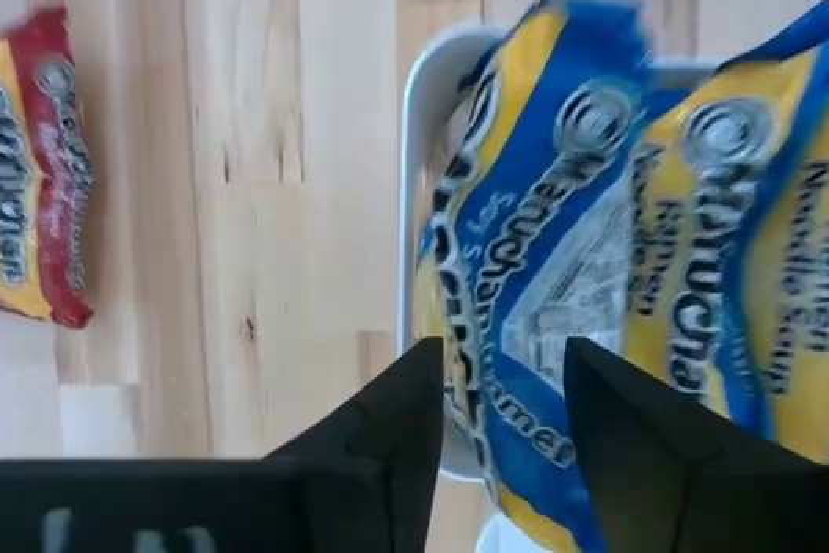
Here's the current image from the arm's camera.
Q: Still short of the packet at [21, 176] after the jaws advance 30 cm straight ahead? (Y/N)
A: N
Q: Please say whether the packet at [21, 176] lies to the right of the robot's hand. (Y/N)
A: N
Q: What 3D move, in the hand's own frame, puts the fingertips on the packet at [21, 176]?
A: left 19.4 cm; up 2.0 cm; forward 11.3 cm
